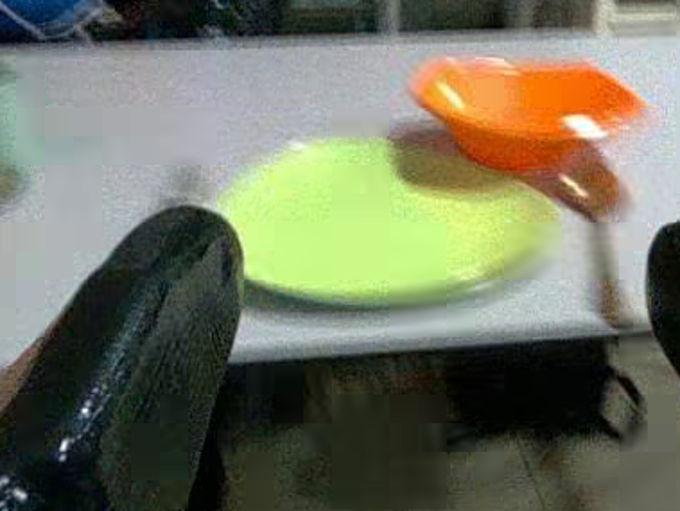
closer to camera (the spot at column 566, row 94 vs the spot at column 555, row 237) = spot at column 555, row 237
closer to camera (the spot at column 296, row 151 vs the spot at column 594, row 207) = spot at column 594, row 207
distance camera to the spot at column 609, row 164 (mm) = 551
